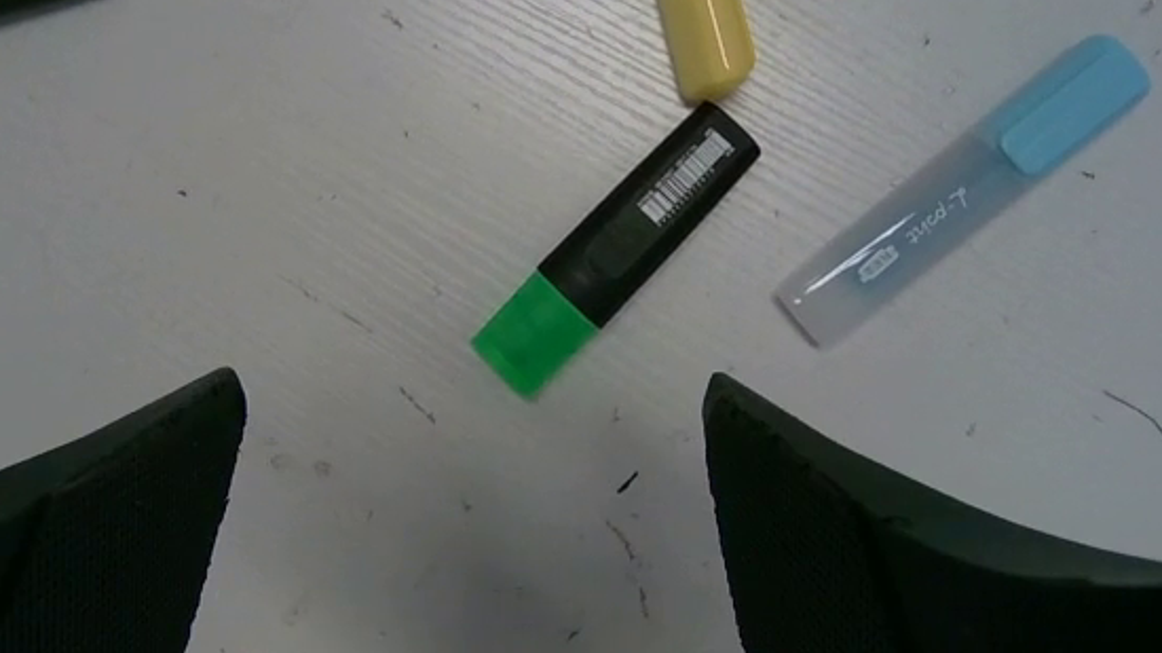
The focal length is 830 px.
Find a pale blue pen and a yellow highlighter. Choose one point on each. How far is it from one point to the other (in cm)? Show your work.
Pale blue pen: pixel (1093, 83), depth ≈ 22.9 cm
Yellow highlighter: pixel (704, 20), depth ≈ 23.8 cm
Gap across the image ≈ 10.9 cm
Depth gap = 23.8 - 22.9 = 0.9 cm
Straight-line distance = sqrt(gap across the image^2 + depth gap^2) = sqrt(10.9^2 + 0.9^2) = 10.9 cm
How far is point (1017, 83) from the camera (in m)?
0.244
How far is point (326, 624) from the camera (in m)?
0.286
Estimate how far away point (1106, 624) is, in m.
0.050
